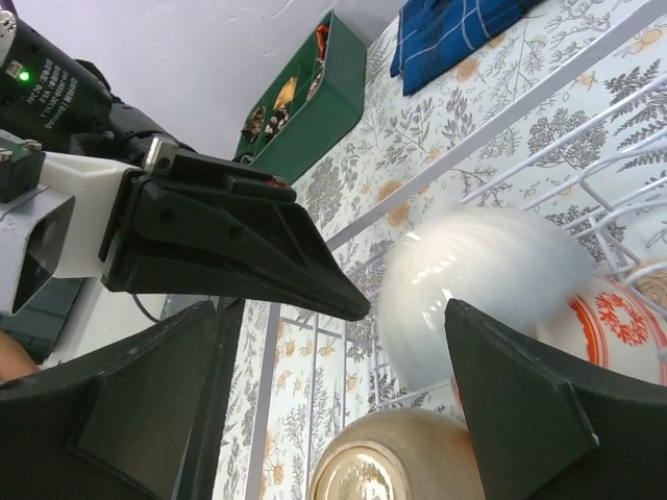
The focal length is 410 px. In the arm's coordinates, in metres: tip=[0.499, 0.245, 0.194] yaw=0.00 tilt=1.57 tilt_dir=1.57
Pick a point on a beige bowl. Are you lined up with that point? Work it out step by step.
Beige bowl: at (409, 453)
Going straight down, the gripper lands at: (559, 414)
Gap right in the picture ≈ -0.045 m
Gap up in the picture ≈ -0.026 m
Picture right, in the arm's axes = (cos(yaw), sin(yaw)) = (cos(0.00), sin(0.00)) = (1.000, 0.000)
Picture up, in the arm's axes = (-sin(yaw), cos(yaw)) = (0.000, 1.000)
Move = gap right × picture right + gap up × picture up = -0.045 × (1.000, 0.000) + (-0.026) × (0.000, 1.000) = (-0.045, -0.026) m
Goal = tip + move = (0.499, 0.245) + (-0.045, -0.026) = (0.454, 0.219) m
Distance to move = √((-0.045)² + (-0.026)²) = 0.052 m
Lined up (within 0.02 m)? 0.052 ≥ 0.02, so no
